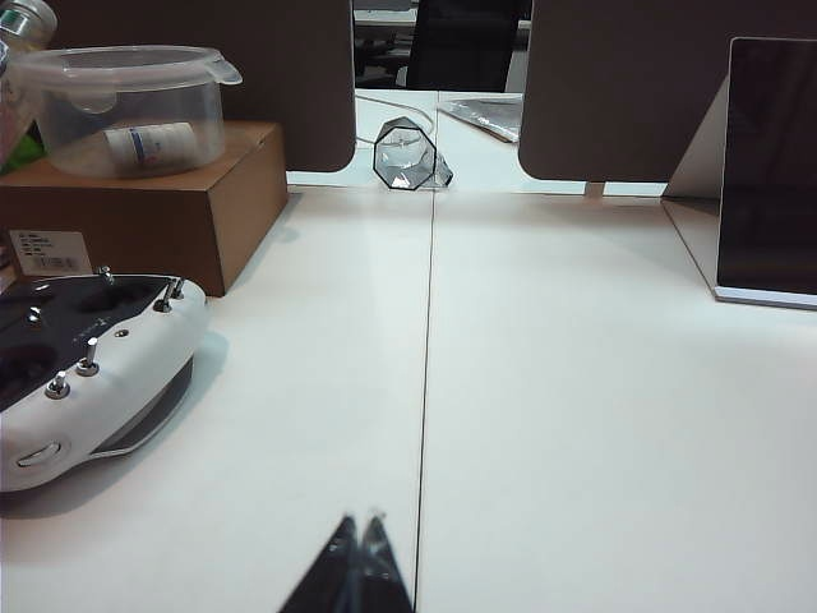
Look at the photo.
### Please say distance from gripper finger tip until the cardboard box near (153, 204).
41 centimeters.

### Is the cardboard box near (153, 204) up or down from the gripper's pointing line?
Down.

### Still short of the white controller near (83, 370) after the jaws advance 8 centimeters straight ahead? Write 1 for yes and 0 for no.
1

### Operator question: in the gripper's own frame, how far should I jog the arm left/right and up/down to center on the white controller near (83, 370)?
Left: 16 centimeters and down: 9 centimeters.

